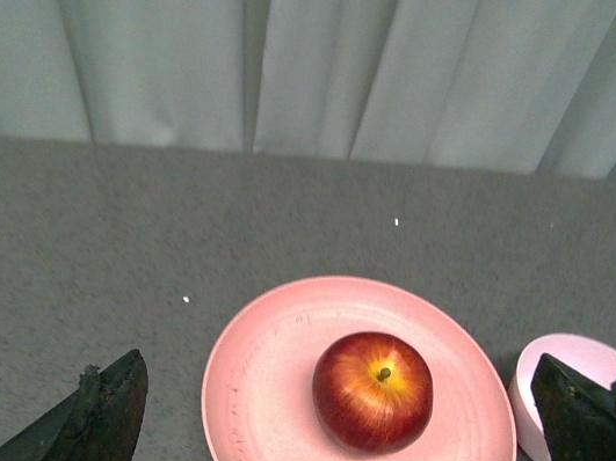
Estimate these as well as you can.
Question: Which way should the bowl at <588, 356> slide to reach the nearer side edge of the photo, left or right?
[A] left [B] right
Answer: B

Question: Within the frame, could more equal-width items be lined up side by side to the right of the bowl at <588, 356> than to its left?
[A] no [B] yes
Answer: A

